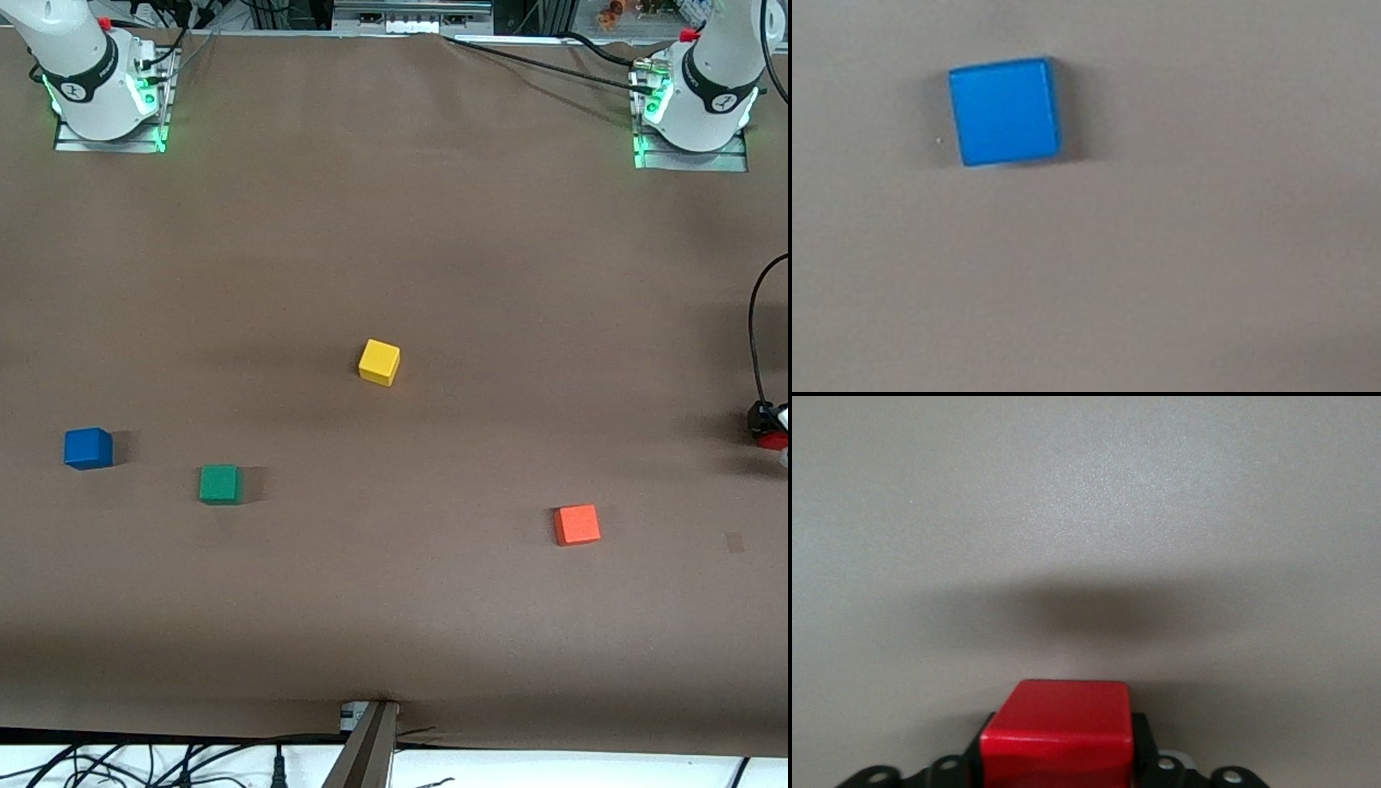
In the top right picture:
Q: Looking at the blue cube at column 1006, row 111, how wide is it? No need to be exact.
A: 5 centimetres
